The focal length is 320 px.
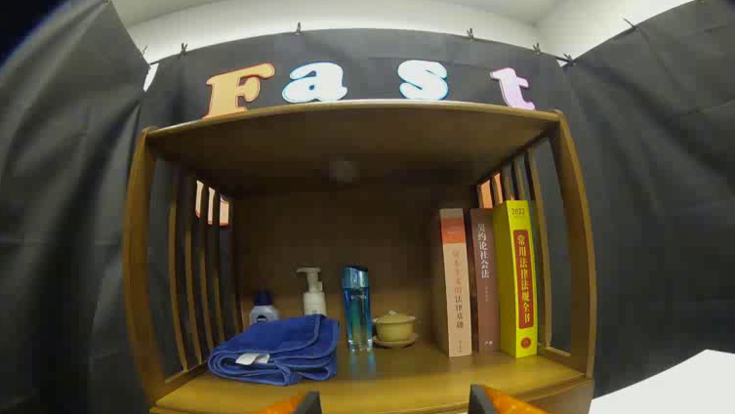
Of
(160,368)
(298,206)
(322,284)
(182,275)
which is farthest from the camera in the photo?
(298,206)

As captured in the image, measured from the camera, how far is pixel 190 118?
1.126 metres

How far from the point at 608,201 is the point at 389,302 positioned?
1105 mm

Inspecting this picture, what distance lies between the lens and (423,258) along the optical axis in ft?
2.288

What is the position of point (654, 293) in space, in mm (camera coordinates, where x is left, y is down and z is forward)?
(-1261, 352, 934)

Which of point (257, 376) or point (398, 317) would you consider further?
point (398, 317)

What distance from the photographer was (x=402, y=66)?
4.248ft

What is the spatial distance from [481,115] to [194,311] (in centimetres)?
55.5

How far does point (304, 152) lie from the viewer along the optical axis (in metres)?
0.510

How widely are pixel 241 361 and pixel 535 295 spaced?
45.9 cm

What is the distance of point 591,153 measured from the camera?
1.225 metres

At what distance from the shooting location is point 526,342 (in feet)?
1.360

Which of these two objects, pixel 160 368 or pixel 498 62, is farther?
pixel 498 62

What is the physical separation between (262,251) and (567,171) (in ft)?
2.040

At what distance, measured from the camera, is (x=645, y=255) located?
0.991 metres

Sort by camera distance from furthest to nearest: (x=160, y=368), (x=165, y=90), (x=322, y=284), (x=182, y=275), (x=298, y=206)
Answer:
(x=165, y=90) > (x=298, y=206) > (x=322, y=284) > (x=182, y=275) > (x=160, y=368)

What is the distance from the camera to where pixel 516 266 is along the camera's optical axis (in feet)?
1.476

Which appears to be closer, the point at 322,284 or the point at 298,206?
the point at 322,284

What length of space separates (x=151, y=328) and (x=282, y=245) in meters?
0.396

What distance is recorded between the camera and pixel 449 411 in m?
0.268

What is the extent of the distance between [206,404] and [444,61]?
1602 millimetres

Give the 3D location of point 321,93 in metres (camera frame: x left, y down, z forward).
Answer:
(0.187, -0.531, 1.208)

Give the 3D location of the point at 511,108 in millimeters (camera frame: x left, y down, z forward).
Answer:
(-196, -169, 403)
